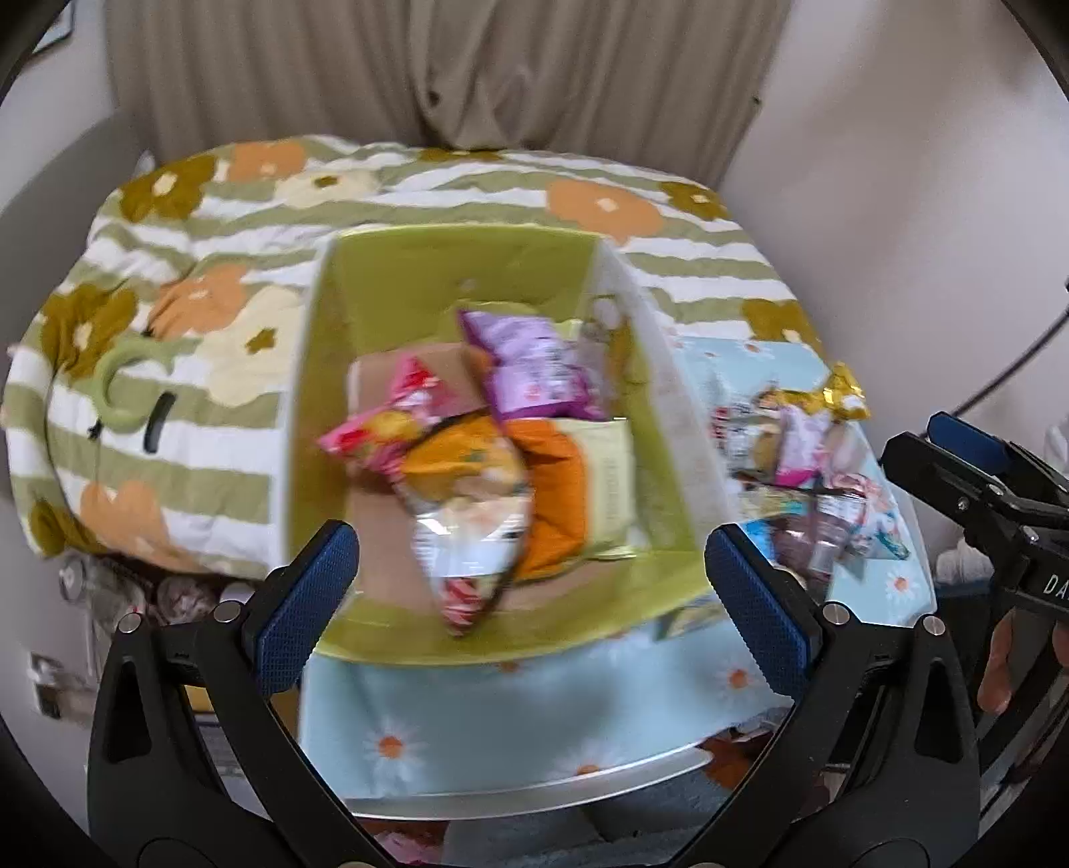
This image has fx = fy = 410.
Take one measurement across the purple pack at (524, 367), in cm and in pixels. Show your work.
Real span ≈ 8.2 cm
Edges: (481, 382), (578, 350)
Span in the image = √((578 − 481)² + (382 − 350)²) = 102 px
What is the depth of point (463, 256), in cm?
34.2
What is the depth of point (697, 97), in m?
1.03
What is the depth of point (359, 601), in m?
0.25
